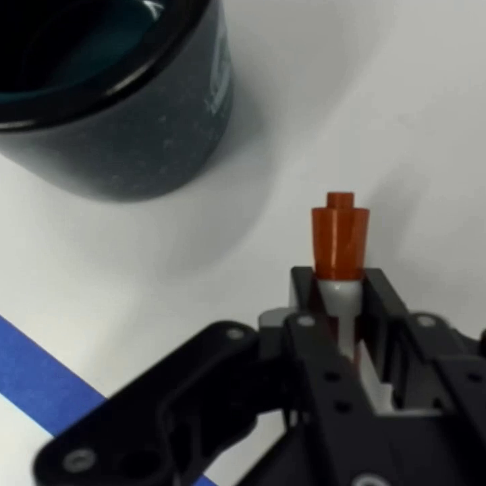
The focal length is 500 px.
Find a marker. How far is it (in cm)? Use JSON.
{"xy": [339, 218], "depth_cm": 15.6}
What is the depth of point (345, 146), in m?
0.206
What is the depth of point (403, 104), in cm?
20.7
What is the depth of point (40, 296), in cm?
20.2
